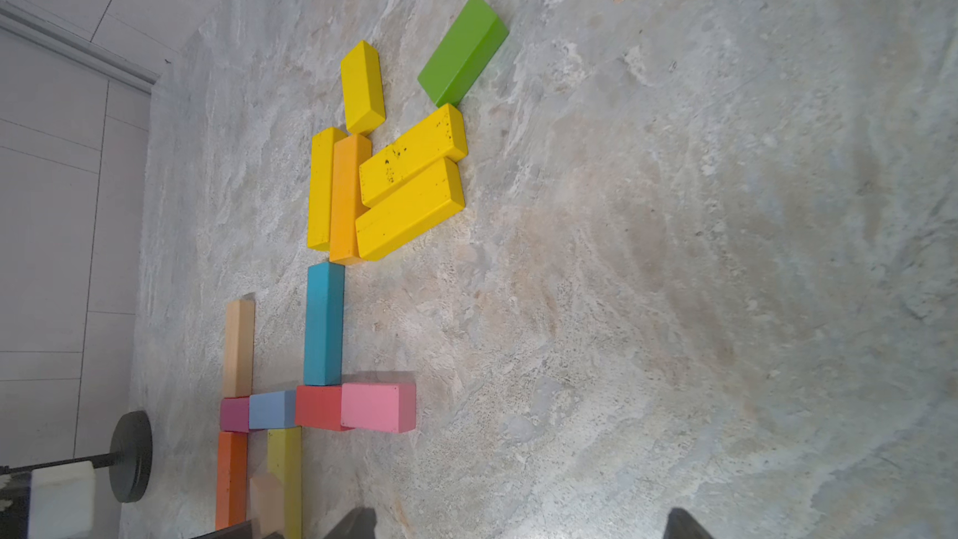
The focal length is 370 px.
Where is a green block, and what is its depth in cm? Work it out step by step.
Location: (474, 39)
Endpoints: (442, 39), (483, 68)
Size in the image = sqrt((483 - 442)^2 + (68 - 39)^2) = 50 px
Physical size: about 3.3 cm
Distance from the camera = focal length * physical size / size in the image = 370 * 3.3 / 50 = 24.4 cm
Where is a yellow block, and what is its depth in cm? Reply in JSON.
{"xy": [433, 140], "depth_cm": 24.2}
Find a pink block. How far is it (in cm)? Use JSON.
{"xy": [378, 405], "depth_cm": 24.8}
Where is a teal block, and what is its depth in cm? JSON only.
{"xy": [322, 352], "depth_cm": 28.7}
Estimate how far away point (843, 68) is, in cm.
14.4
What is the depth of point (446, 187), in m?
0.23
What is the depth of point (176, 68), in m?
0.58
